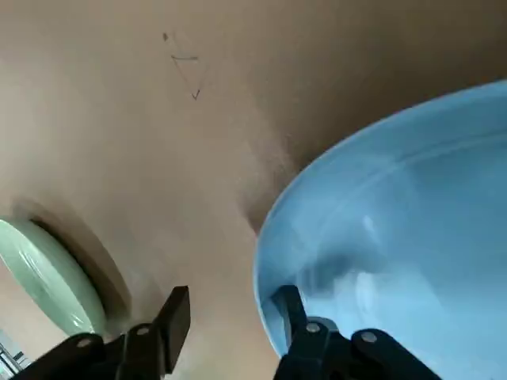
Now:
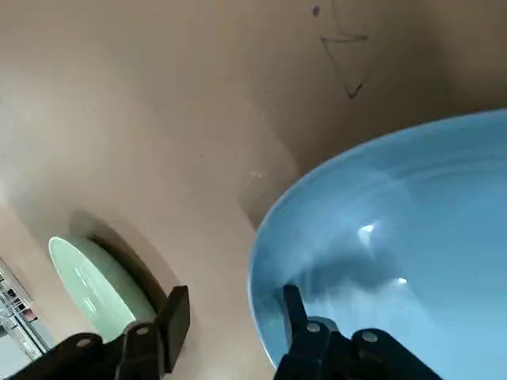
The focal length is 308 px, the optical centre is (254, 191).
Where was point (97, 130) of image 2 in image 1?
[35, 121]
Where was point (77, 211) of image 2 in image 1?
[21, 197]
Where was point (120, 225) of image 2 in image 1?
[60, 208]
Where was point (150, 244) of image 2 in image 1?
[85, 224]
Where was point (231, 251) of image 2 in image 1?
[146, 225]
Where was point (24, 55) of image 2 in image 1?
out of view
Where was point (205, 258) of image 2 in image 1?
[129, 233]
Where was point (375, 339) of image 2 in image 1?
on the gripper
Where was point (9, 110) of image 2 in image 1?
out of view
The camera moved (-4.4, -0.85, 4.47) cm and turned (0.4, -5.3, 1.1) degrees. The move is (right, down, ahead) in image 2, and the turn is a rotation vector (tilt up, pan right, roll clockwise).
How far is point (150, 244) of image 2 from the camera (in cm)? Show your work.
Same point in image 1: (85, 224)
Lens distortion: small
With the camera's turn undone = (85, 224) rotated by (-0.4, 5.3, -1.1) degrees = (121, 228)
Parallax in x = 121 - 150 = -29 px
Pixels from centre = 121 - 254 = -133 px
Depth = (focal length * move right - pixels from centre * move ahead) / parallax = (308 * (-4.4) - (-133) * 4.47) / (-29) = (-1355.2 - (-594.51)) / (-29) = -760.69 / (-29) = 26.2 cm
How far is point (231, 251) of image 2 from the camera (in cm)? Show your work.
Same point in image 1: (146, 225)
Lens distortion: small
With the camera's turn undone = (146, 225) rotated by (-0.4, 5.3, -1.1) degrees = (178, 228)
Parallax in x = 178 - 231 = -53 px
Pixels from centre = 178 - 254 = -76 px
Depth = (focal length * move right - pixels from centre * move ahead) / parallax = (308 * (-4.4) - (-76) * 4.47) / (-53) = (-1355.2 - (-339.72)) / (-53) = -1015.48 / (-53) = 19.2 cm
